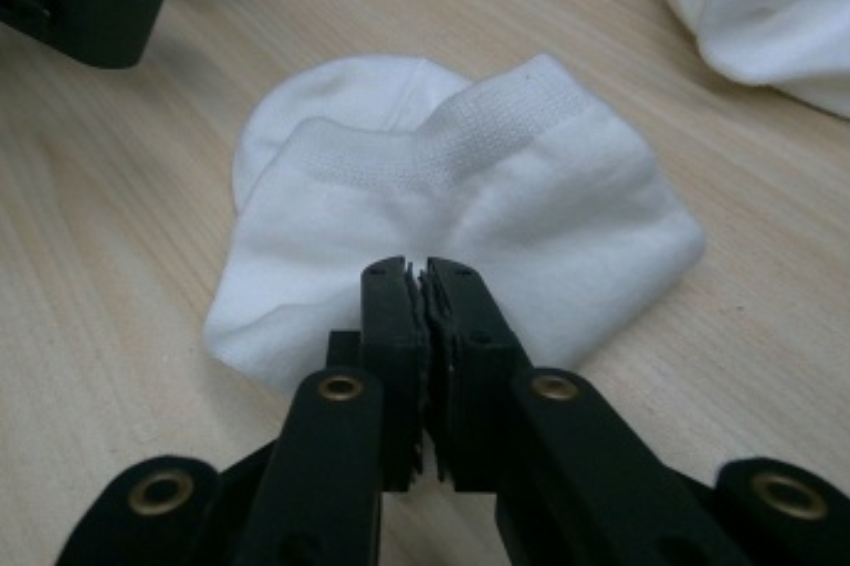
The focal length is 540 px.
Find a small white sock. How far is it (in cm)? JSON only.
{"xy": [520, 189], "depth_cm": 8.8}
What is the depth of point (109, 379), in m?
0.119
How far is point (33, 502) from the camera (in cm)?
10.8
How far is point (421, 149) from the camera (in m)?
0.094
